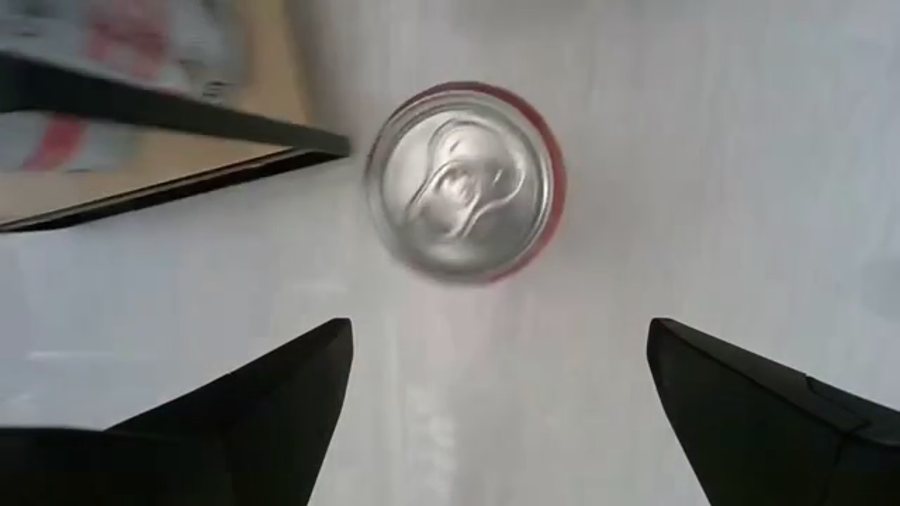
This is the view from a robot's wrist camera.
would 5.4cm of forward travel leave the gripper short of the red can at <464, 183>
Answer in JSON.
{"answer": false}
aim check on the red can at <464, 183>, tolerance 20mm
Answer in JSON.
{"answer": false}
